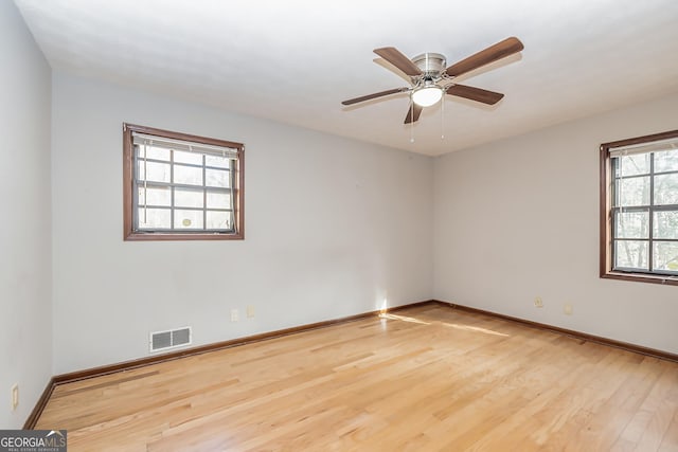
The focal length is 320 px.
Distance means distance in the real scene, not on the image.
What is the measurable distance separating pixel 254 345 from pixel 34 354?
5.74ft

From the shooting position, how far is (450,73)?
6.66 feet

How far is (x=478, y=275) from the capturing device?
4.68m

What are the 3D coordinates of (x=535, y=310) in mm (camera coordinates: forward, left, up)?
(4027, -2489, -1074)

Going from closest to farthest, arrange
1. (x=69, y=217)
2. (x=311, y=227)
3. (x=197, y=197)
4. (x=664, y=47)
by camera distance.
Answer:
(x=664, y=47) < (x=69, y=217) < (x=197, y=197) < (x=311, y=227)

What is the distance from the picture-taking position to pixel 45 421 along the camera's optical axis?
204 centimetres

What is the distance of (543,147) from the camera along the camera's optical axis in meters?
3.92

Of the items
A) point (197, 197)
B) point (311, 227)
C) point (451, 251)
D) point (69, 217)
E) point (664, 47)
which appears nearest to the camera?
point (664, 47)

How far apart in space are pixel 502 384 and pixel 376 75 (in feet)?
8.74

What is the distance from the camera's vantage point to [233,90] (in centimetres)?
285

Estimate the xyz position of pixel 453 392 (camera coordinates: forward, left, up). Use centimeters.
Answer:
(241, -87, -126)

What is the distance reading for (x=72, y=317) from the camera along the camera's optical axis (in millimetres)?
2588

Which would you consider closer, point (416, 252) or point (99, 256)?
point (99, 256)

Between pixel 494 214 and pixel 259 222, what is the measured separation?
3.22m

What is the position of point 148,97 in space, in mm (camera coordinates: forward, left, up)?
(2902, 1736, 1170)

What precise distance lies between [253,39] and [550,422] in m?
3.14

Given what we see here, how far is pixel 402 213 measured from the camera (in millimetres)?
4898

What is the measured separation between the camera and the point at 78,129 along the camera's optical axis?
2.61 metres

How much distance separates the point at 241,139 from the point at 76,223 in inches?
64.8

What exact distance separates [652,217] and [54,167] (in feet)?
18.0

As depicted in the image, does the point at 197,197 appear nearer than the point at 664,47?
No

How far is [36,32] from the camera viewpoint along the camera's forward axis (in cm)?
201

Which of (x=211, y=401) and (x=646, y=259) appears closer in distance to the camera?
(x=211, y=401)
